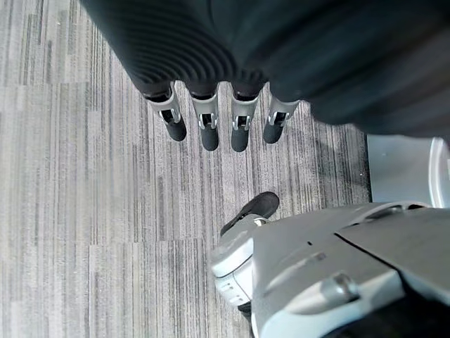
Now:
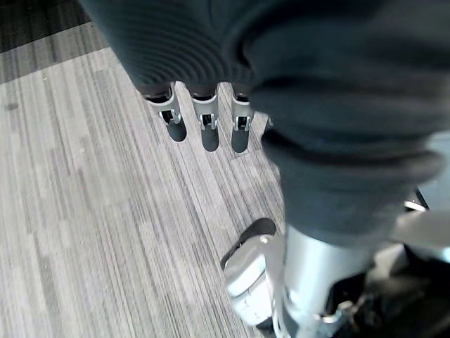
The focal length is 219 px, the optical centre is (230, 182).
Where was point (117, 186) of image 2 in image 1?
[78, 68]
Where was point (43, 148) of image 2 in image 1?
[23, 12]
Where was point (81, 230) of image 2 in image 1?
[35, 99]
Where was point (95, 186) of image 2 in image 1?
[58, 61]
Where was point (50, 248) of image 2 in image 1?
[4, 107]
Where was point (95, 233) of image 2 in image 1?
[46, 105]
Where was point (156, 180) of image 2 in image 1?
[117, 74]
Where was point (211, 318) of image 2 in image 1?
[130, 213]
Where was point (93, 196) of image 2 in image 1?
[54, 71]
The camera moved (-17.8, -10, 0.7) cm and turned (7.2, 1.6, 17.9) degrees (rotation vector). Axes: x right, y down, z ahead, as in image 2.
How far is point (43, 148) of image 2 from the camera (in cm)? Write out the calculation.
Match in image 1: (23, 12)
Lens distortion: too large to triangulate
Depth ≈ 61.9 cm
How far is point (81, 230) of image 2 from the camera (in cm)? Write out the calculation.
Match in image 1: (35, 99)
Lens distortion: small
With the camera's turn undone = (35, 99) rotated by (-7.2, -1.6, -17.9) degrees = (16, 191)
Shift in x = 16 − 81 = -65 px
Pixels from centre = 16 − 230 = -214 px
Depth = (focal length × move right − pixels from centre × move ahead) / shift = (219 × (-17.8) − (-214) × 0.7) / (-65) = (-3898.2 − (-149.8)) / (-65) = -3748.4 / (-65) = 57.7 cm
